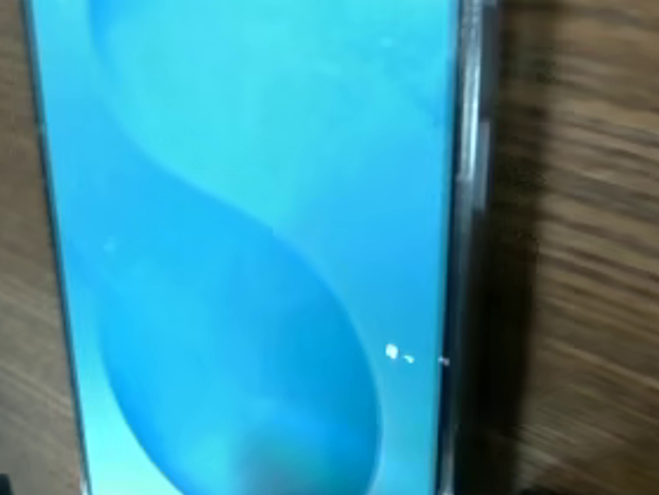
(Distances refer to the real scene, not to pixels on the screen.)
The distance separating the spot at pixel <151, 147> and the spot at pixel <568, 159> is roughly 5.3 cm.
The spot at pixel <151, 147> lies at roughly 10.1 cm from the camera.
Measured from the camera, the farther of the spot at pixel <43, 262> and the spot at pixel <474, 180> is the spot at pixel <43, 262>.
Looking through the camera, the spot at pixel <328, 86> is about 8.4 cm away.
